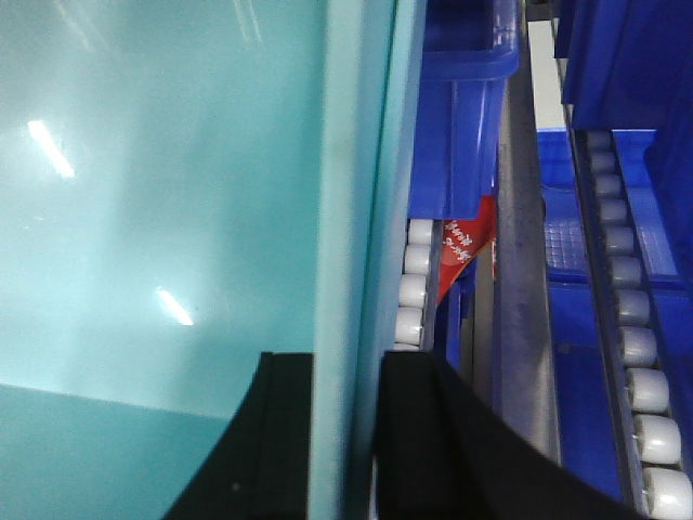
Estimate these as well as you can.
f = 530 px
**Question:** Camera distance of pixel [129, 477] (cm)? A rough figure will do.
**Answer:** around 20 centimeters

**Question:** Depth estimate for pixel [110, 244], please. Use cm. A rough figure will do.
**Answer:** around 22 centimeters

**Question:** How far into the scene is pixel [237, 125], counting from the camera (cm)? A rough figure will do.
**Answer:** around 22 centimeters

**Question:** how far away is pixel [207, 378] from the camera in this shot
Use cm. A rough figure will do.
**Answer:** around 22 centimeters

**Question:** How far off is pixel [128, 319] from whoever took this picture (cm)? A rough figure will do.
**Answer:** around 22 centimeters

